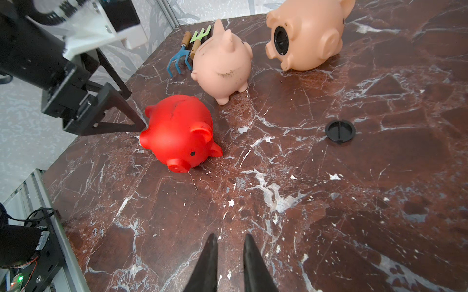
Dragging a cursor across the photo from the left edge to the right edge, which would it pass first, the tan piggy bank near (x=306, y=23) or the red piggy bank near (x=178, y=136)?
the red piggy bank

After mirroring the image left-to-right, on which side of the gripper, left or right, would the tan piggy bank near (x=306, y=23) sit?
left

